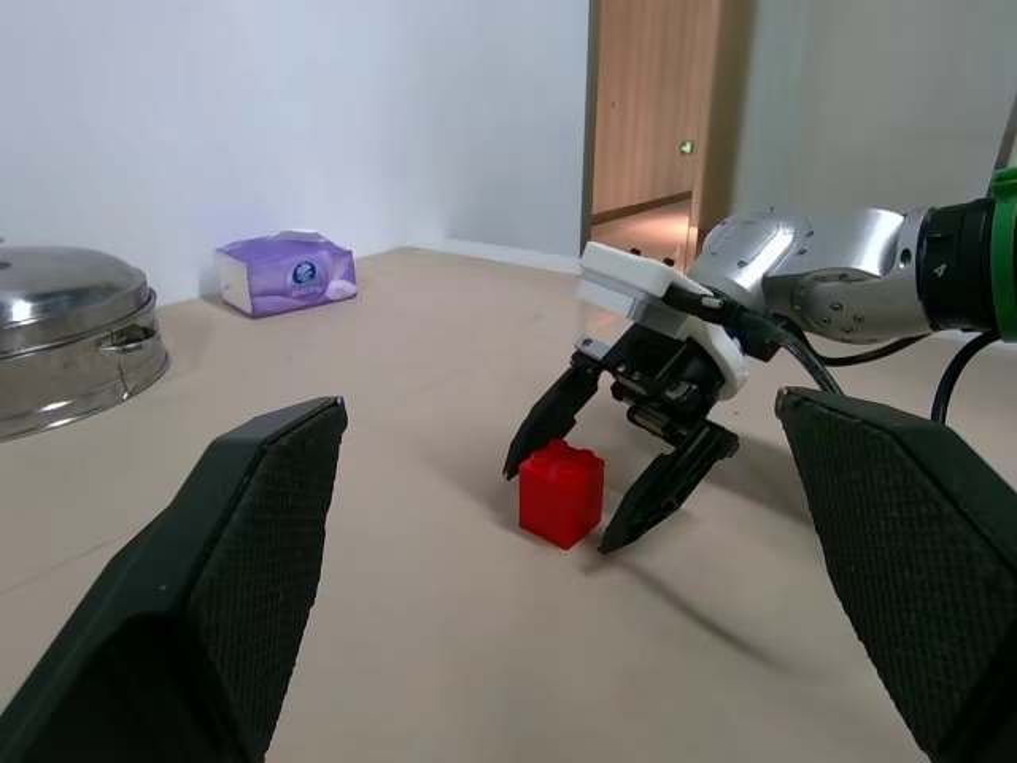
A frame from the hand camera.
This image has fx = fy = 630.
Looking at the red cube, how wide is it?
around 3.9 cm
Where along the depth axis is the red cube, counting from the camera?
around 29.3 cm
